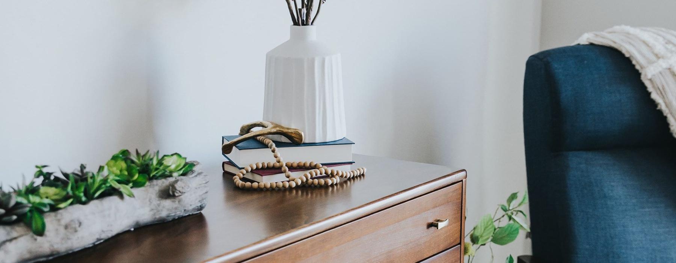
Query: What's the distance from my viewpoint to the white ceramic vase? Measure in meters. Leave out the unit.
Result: 1.50
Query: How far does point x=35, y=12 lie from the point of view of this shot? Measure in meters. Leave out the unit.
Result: 1.35
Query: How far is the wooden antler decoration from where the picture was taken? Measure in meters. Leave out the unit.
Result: 1.48
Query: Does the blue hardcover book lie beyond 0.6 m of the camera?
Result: yes
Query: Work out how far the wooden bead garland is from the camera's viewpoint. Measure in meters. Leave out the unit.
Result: 1.44
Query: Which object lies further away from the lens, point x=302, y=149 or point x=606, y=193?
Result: point x=606, y=193
